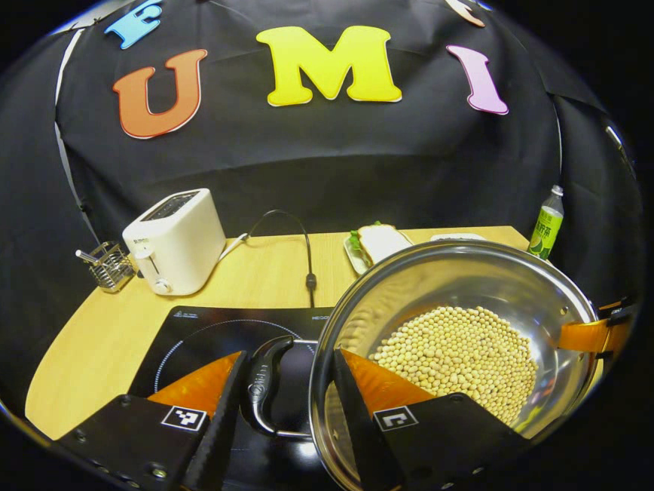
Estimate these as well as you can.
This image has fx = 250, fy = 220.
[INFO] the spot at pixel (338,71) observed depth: 43.7cm
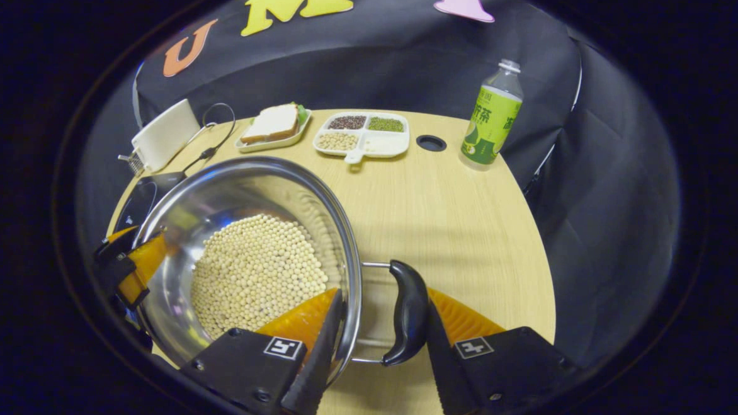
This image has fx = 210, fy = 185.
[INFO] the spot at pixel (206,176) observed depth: 17.7cm
